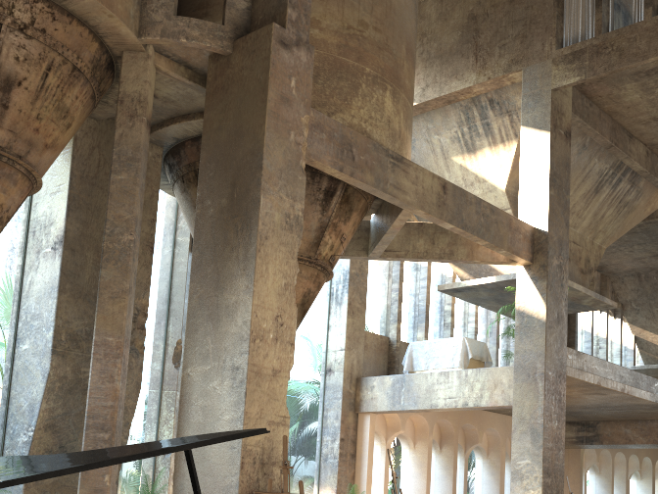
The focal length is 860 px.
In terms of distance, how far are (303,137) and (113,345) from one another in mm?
3036

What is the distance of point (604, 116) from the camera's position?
1724cm

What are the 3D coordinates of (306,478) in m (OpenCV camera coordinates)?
(-1.65, 16.53, 60.32)

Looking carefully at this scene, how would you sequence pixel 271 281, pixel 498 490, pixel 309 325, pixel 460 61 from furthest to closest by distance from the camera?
pixel 309 325, pixel 498 490, pixel 460 61, pixel 271 281

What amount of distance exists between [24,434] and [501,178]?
10.4 metres

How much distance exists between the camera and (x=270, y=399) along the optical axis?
344 inches

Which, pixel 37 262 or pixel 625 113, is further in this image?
pixel 625 113

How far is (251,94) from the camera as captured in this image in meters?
9.64

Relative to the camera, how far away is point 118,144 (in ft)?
32.4

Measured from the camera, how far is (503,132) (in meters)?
17.0

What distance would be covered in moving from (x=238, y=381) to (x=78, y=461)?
6.88 m

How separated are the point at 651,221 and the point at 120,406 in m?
16.0

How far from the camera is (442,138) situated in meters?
17.9

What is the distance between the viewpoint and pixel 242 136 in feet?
31.4

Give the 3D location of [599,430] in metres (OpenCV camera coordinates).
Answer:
(6.70, 4.50, 20.58)

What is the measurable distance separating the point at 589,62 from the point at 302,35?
6.92 m

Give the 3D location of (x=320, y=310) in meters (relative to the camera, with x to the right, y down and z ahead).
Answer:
(-0.62, 4.71, 64.32)

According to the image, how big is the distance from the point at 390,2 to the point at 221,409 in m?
6.86

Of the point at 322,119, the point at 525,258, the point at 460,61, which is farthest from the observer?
the point at 460,61

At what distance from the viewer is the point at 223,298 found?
912cm

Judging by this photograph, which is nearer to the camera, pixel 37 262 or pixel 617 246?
pixel 37 262

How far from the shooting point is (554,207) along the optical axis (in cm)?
1489
